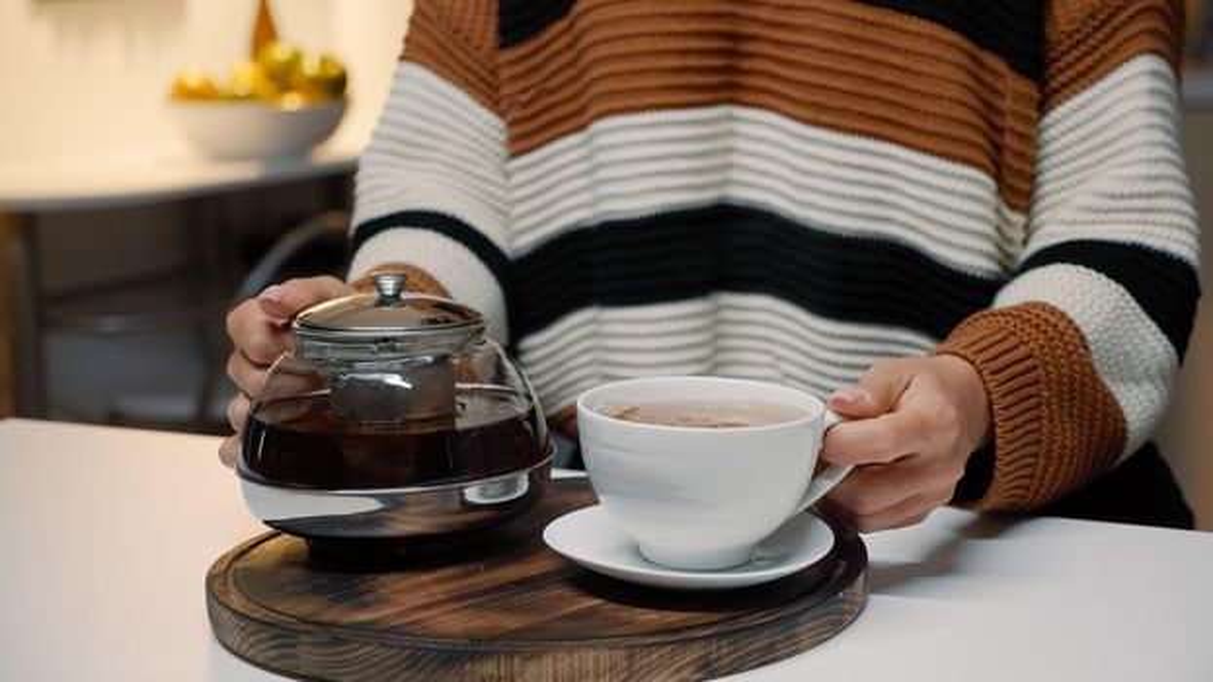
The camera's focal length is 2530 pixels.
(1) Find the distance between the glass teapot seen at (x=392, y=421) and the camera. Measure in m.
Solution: 1.28 m
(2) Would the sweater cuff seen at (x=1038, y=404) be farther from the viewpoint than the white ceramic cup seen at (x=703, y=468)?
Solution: yes
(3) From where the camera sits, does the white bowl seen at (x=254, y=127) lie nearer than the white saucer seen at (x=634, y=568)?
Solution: no
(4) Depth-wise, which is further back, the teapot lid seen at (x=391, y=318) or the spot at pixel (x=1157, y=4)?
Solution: the spot at pixel (x=1157, y=4)
